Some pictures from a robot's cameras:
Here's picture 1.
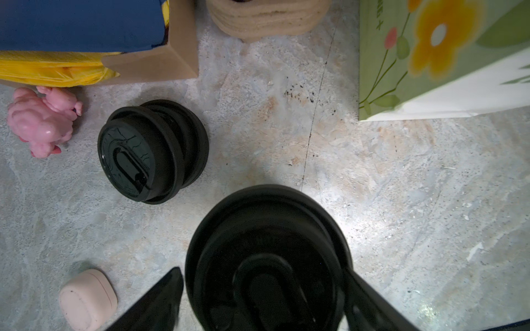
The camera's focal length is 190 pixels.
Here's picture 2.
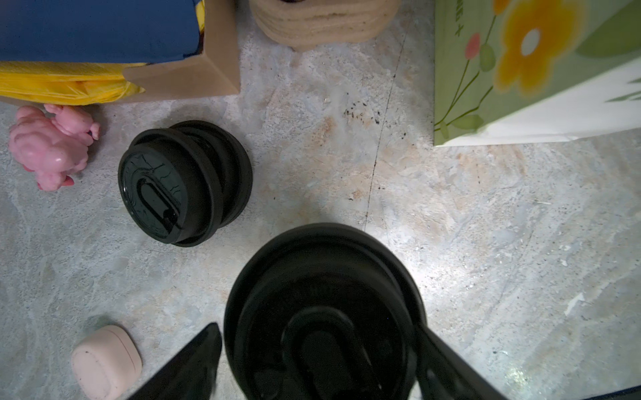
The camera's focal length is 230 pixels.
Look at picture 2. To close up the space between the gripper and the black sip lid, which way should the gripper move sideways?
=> Left.
